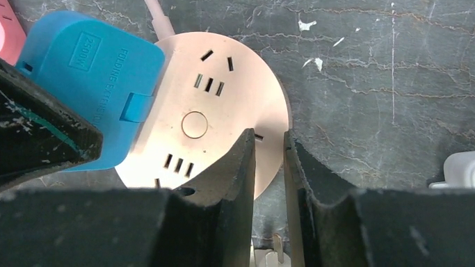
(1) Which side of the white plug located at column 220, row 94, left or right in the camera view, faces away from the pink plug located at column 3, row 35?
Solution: right
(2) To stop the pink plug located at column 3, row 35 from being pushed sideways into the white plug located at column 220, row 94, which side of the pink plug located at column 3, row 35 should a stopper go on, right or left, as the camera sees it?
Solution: right
